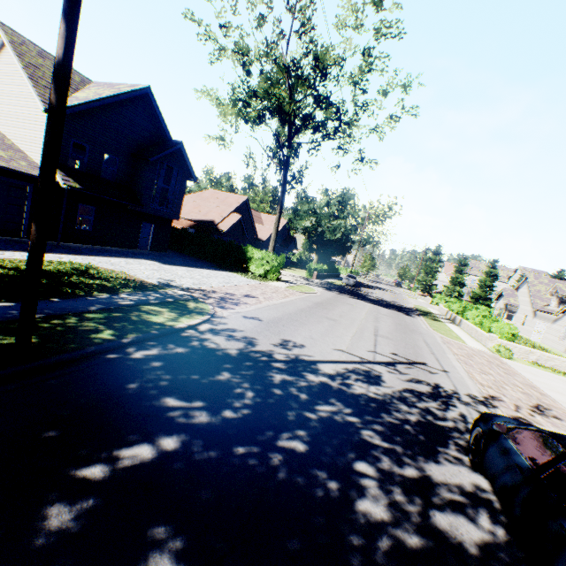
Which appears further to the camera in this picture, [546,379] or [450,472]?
[546,379]

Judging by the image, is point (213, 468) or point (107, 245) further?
point (107, 245)

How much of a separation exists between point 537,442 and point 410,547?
2407 millimetres

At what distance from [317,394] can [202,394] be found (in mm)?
2651

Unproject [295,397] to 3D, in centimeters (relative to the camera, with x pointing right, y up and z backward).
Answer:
(28, -253, -625)

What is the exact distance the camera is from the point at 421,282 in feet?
214

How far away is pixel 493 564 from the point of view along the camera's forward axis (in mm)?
3518

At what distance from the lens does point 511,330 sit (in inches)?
751

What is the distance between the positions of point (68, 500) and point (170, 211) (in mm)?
22741

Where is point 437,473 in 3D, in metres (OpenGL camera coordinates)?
(2.70, -3.33, -4.95)

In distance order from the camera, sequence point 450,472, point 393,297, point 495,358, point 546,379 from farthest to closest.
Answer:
point 393,297
point 495,358
point 546,379
point 450,472

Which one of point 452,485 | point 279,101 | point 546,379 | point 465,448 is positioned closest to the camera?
point 452,485

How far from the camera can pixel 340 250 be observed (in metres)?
46.3

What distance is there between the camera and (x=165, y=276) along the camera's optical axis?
15352 mm

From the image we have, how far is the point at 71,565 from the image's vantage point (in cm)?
247

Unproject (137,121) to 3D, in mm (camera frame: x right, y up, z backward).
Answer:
(-10064, 11166, -19578)

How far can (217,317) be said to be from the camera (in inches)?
414

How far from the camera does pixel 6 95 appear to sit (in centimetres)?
1647

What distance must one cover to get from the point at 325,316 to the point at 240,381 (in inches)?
393

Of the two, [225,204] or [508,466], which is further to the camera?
[225,204]

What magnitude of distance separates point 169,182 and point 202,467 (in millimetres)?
25591

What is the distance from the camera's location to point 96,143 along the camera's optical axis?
1758 cm

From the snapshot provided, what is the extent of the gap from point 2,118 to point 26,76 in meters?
3.60
